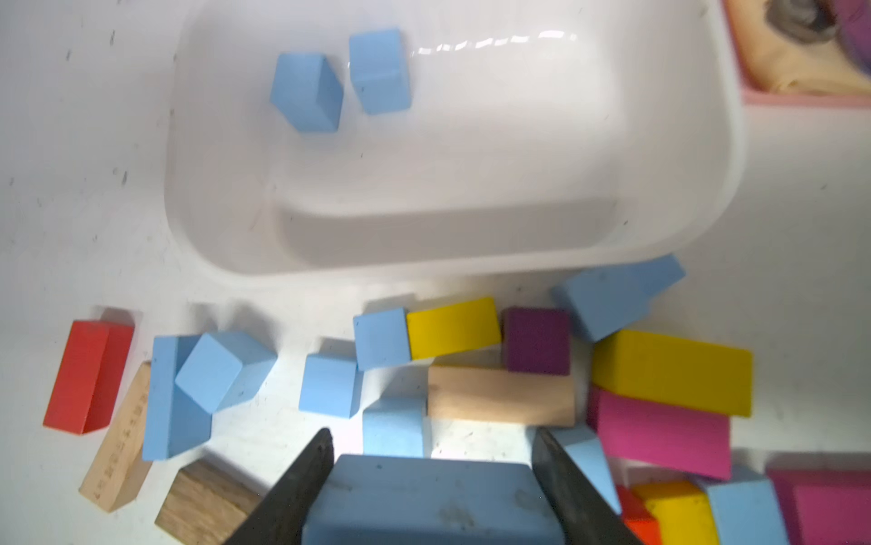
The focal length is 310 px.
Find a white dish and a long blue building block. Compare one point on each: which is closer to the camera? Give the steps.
White dish: pixel (188, 226), depth ≈ 13.9 cm
Long blue building block: pixel (433, 506), depth ≈ 7.6 cm
Compare the depths: 7.6 < 13.9
Closer to the camera: long blue building block
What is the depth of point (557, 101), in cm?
19.2
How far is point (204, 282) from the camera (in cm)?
20.4
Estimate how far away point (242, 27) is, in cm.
17.1
